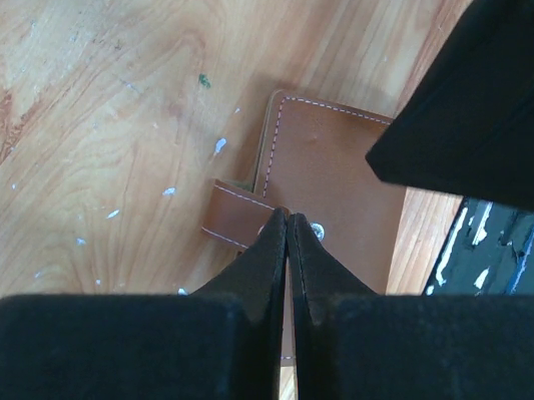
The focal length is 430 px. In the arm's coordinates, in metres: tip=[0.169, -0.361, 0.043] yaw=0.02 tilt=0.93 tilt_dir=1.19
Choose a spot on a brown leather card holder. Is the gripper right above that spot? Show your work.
Brown leather card holder: pixel (315, 178)
Going straight down, the gripper lands at: (262, 208)
Gap right in the picture ≈ 0.023 m
Gap up in the picture ≈ 0.011 m
Picture right, in the arm's axes = (cos(yaw), sin(yaw)) = (cos(0.02), sin(0.02)) = (1.000, 0.020)
Picture up, in the arm's axes = (-sin(yaw), cos(yaw)) = (-0.020, 1.000)
Move = gap right × picture right + gap up × picture up = 0.023 × (1.000, 0.020) + 0.011 × (-0.020, 1.000) = (0.023, 0.011) m
Goal = tip + move = (0.169, -0.361) + (0.023, 0.011) = (0.192, -0.350) m
Length of the move = √(0.023² + 0.011²) = 0.025 m
Lined up (within 0.02 m)? 0.025 ≥ 0.02, so no
